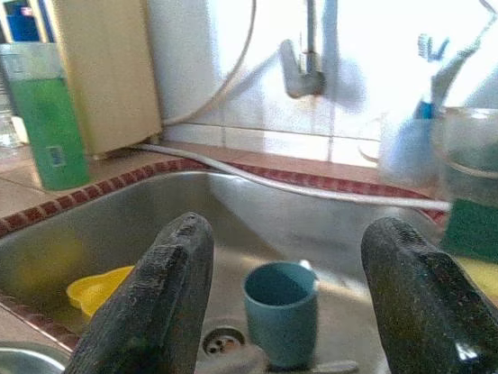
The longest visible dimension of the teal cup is 11.5 centimetres.
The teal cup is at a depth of 34.3 centimetres.
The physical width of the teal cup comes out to 7.1 centimetres.
